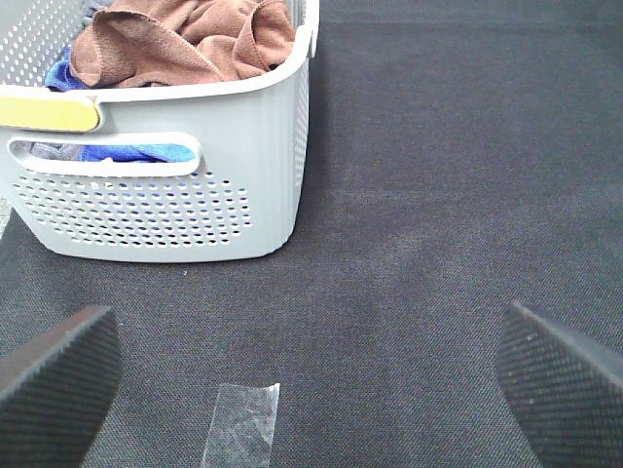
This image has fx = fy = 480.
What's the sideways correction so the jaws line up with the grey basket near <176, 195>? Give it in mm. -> Left 92 mm
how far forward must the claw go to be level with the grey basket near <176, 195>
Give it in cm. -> 22.6 cm
